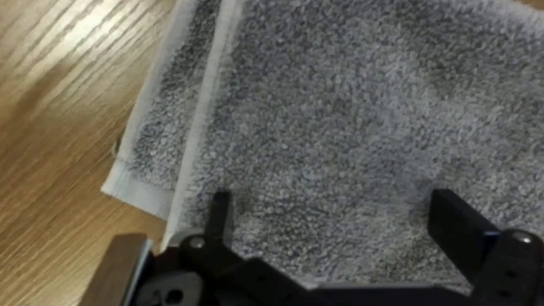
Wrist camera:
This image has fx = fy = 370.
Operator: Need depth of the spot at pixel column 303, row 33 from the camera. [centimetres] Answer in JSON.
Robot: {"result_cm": 14.5}
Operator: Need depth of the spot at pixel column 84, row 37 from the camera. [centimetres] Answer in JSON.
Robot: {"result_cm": 15.0}
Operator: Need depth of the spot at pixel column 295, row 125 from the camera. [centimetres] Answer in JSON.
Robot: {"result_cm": 15.3}
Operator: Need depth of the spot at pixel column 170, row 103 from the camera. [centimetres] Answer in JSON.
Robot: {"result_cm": 15.3}
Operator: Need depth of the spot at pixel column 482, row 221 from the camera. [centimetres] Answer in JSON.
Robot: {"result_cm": 12.8}
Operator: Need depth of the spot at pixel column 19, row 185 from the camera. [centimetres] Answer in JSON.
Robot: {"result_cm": 16.5}
